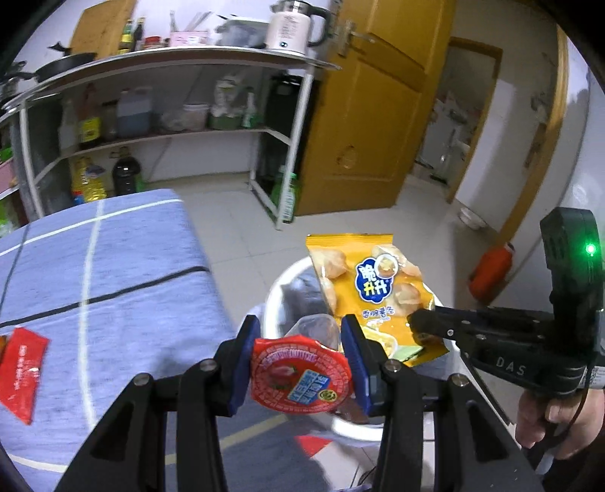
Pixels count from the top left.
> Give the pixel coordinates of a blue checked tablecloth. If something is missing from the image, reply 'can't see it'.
[114, 264]
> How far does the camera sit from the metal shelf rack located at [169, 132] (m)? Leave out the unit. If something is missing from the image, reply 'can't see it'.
0.73
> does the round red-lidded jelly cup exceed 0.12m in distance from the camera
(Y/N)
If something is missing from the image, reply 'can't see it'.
N
